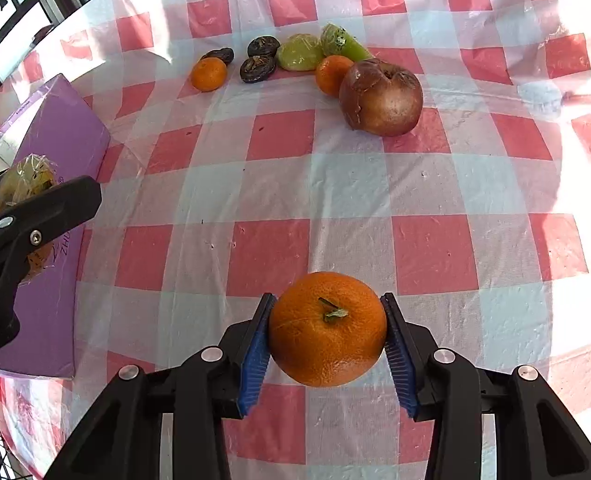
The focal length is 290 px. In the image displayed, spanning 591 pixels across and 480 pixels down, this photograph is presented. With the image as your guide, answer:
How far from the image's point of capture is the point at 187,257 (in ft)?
0.679

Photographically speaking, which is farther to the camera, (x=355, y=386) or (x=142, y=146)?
(x=142, y=146)

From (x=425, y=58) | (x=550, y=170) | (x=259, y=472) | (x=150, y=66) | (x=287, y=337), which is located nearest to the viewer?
(x=287, y=337)

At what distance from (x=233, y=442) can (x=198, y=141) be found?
9.93 inches

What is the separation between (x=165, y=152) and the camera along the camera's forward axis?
0.258m

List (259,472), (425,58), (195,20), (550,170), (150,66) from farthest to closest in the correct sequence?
(150,66) → (195,20) → (425,58) → (550,170) → (259,472)

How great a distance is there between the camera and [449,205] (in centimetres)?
18.3

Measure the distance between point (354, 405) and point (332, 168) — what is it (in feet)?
0.546

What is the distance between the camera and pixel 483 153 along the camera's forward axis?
0.193 metres

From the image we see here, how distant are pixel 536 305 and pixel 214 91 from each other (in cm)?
36.2

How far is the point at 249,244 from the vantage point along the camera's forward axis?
0.201 metres

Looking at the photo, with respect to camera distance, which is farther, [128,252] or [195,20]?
[195,20]

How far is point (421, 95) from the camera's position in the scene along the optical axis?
0.572 ft

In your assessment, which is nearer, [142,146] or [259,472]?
[259,472]

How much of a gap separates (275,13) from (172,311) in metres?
0.345

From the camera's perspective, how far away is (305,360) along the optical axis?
87 millimetres

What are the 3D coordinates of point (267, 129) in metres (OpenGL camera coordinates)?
(-0.027, 0.097, -0.241)

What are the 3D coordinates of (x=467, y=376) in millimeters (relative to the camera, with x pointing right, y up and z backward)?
(45, -37, -60)

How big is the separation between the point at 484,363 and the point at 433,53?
1.038 ft

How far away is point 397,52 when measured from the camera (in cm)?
25.9

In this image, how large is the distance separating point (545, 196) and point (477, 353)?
0.143m

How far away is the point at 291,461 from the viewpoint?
14.0cm

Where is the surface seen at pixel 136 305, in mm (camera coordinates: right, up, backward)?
(-129, -53, -201)
